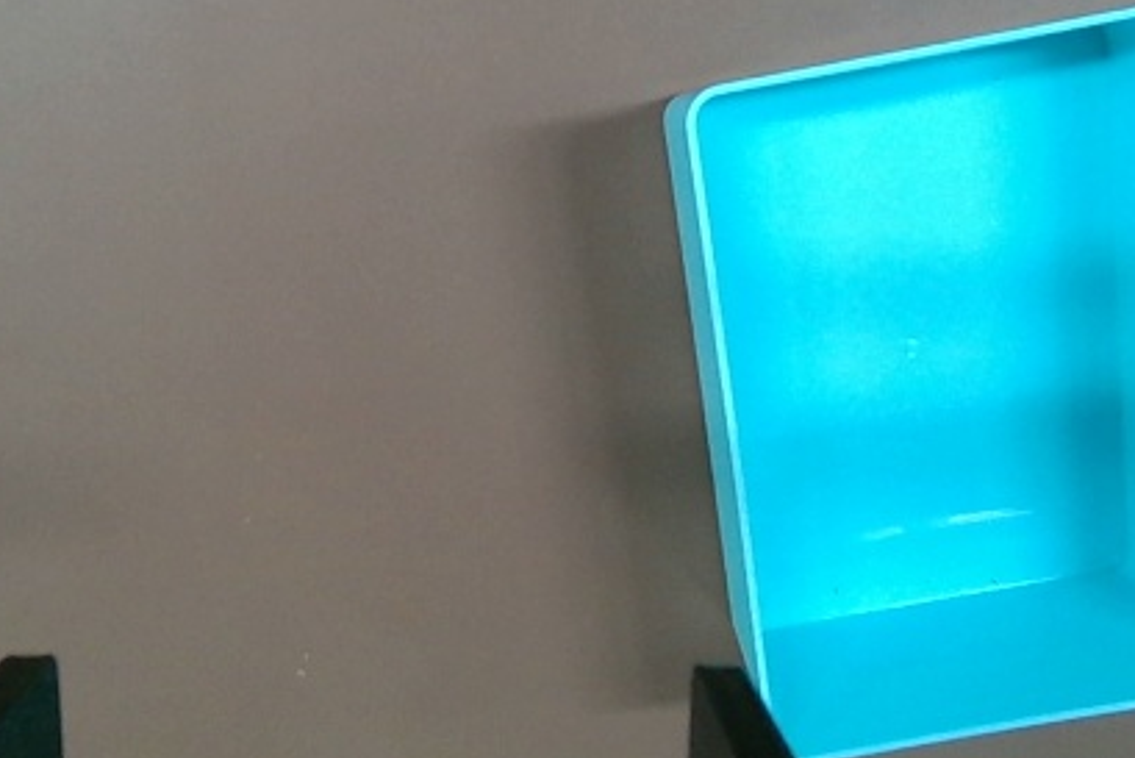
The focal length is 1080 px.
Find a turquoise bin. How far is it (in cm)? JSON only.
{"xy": [983, 262], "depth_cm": 55.2}
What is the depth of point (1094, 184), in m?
0.544
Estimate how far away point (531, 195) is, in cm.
54.1
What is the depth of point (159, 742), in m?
0.611
